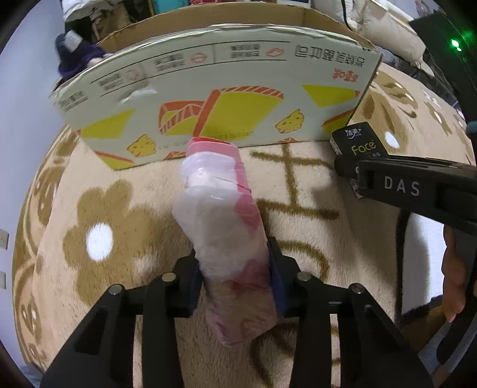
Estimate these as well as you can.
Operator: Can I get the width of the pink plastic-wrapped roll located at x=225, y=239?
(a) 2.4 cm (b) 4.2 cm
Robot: (b) 4.2 cm
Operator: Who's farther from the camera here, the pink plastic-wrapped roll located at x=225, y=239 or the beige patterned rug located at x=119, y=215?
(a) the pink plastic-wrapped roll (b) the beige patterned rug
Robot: (b) the beige patterned rug
